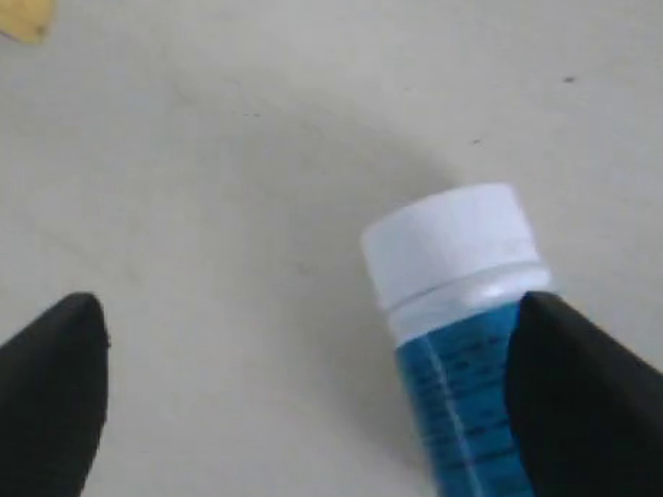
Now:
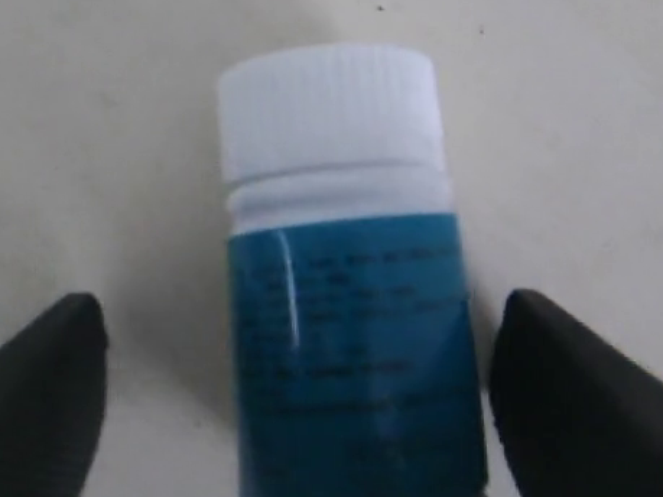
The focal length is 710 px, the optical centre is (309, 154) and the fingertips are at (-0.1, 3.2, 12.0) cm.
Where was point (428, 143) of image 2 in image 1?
[514, 246]
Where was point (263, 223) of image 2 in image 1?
[413, 333]
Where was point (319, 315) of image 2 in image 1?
[456, 393]
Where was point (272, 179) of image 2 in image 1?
[412, 301]
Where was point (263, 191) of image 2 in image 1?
[408, 311]
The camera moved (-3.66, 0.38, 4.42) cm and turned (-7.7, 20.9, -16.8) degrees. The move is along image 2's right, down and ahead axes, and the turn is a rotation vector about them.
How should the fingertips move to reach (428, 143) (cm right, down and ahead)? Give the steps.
Match in image 1: (514, 246)
Lens distortion: small
Without the rotation = (514, 246) rotated by (7.7, -20.9, 16.8) degrees = (232, 165)
Disparity in x = 232 - 428 = -196 px
Pixels from centre = 232 - 309 = -77 px
Depth = (focal length * move right - pixels from centre * move ahead) / disparity = (710 * (-3.66) - (-77) * 4.42) / (-196) = (-2598.6 - (-340.34)) / (-196) = -2258.26 / (-196) = 11.5 cm
Right of the camera = (x - centre x) * depth / focal length = (428 - 309) * 11.5 / 710 = 1.9 cm
Down from the camera = (y - centre y) * depth / focal length = (143 - 154) * 11.5 / 710 = -0.2 cm
From the fingertips = (right, down, depth) - fingertips = (1.9, -0.2, 11.5) - (-0.1, 3.2, 12.0) = (2.0, -3.4, -0.5) cm
Would closing now pinch that exact spot? no
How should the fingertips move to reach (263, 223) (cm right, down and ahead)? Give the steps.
Match in image 1: (413, 333)
Lens distortion: small
Without the rotation = (413, 333) rotated by (7.7, -20.9, 16.8) degrees = (112, 222)
Disparity in x = 112 - 263 = -151 px
Pixels from centre = 112 - 309 = -197 px
Depth = (focal length * move right - pixels from centre * move ahead) / disparity = (710 * (-3.66) - (-197) * 4.42) / (-151) = (-2598.6 - (-870.74)) / (-151) = -1727.86 / (-151) = 11.4 cm
Right of the camera = (x - centre x) * depth / focal length = (263 - 309) * 11.4 / 710 = -0.7 cm
Down from the camera = (y - centre y) * depth / focal length = (223 - 154) * 11.4 / 710 = 1.1 cm
From the fingertips = (right, down, depth) - fingertips = (-0.7, 1.1, 11.4) - (-0.1, 3.2, 12.0) = (-0.6, -2.1, -0.6) cm
Would closing now pinch that exact spot? no
